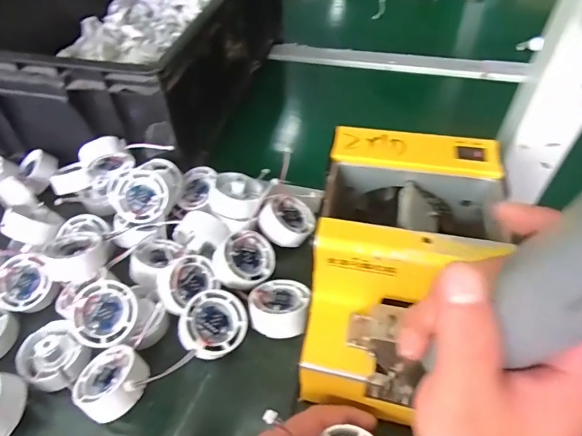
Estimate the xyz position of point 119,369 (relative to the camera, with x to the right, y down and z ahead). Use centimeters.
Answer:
(-14.0, 12.2, 33.9)

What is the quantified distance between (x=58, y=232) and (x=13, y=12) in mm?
441

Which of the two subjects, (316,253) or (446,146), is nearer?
(316,253)

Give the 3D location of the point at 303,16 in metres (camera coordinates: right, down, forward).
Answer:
(0.033, -0.575, 1.164)

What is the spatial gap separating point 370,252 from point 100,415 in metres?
0.240

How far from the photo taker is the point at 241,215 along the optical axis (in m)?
0.435

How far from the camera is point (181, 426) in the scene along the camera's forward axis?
1.149ft

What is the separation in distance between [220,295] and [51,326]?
6.23 inches

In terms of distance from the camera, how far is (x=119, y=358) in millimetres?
351

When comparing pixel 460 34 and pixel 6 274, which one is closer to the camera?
pixel 6 274

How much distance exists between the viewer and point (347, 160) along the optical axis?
0.328 meters

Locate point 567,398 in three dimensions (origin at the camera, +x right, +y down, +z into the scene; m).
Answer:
(0.103, 0.067, 0.170)

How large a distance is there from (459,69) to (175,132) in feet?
1.602

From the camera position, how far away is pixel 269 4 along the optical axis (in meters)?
0.683

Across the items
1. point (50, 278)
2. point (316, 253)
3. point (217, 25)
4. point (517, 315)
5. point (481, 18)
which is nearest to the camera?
point (517, 315)

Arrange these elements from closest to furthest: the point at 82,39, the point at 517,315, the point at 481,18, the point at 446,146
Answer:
the point at 517,315 → the point at 446,146 → the point at 82,39 → the point at 481,18

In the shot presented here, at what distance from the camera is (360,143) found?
33.3 cm

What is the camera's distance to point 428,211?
33.2 centimetres

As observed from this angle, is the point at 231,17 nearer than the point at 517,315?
No

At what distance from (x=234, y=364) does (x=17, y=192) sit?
12.45 inches

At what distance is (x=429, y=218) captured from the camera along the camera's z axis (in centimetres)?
33.2

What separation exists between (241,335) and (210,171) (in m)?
0.197

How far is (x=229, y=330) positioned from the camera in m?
0.364
